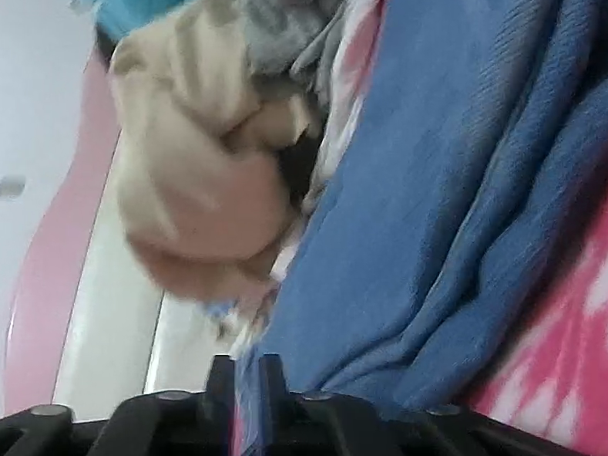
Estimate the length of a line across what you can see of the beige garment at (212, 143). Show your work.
True size: about 17.1 cm
Edge pixels: (127, 146), (294, 142)
Apparent size = sqrt((294 - 127)^2 + (146 - 142)^2) = 167 px
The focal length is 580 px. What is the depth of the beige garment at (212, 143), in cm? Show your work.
Depth = focal length * true size / apparent size = 580 * 17.1 / 167 = 59.4 cm
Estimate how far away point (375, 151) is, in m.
0.249
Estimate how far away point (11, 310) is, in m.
1.265
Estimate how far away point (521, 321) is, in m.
0.120
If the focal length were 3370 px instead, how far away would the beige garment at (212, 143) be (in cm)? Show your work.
Depth = focal length * true size / apparent size = 3370 * 17.1 / 167 = 345.1 cm
